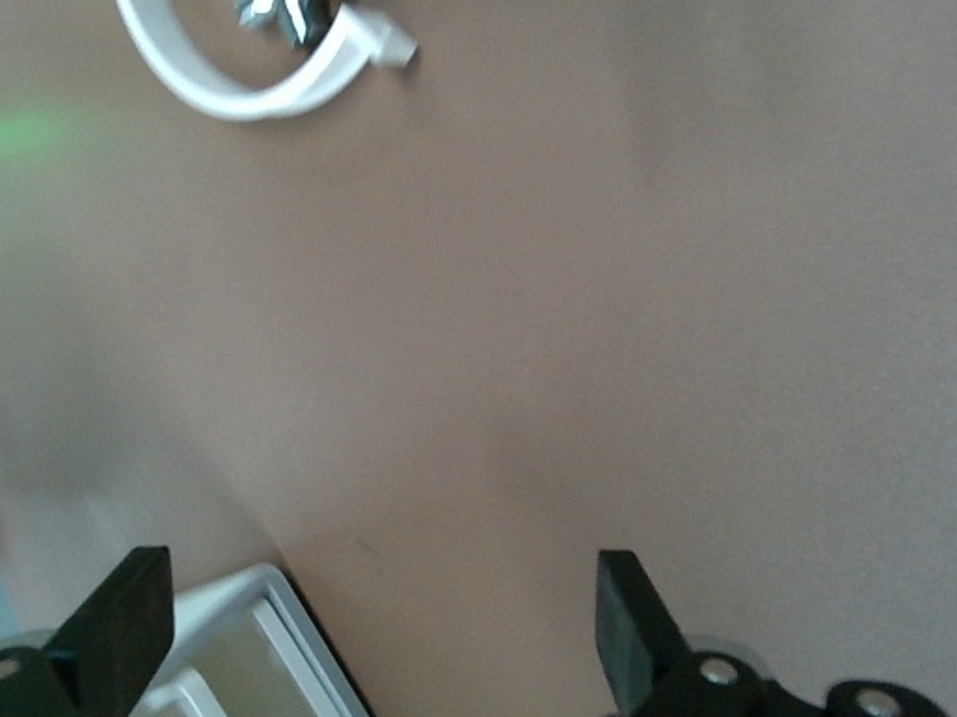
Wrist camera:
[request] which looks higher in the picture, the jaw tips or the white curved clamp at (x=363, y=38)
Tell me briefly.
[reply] In the picture, the white curved clamp at (x=363, y=38) appears higher than the jaw tips.
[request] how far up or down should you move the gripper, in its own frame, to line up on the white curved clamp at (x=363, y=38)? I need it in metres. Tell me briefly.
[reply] The gripper should go 0.161 metres up.
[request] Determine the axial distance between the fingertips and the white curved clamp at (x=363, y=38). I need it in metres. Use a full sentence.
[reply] The remaining forward travel before the fingers are even with the white curved clamp at (x=363, y=38) is 0.134 metres.
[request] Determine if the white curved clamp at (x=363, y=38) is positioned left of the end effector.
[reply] Yes
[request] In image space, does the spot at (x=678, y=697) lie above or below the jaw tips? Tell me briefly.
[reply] In the camera image, the spot at (x=678, y=697) is below the jaw tips.
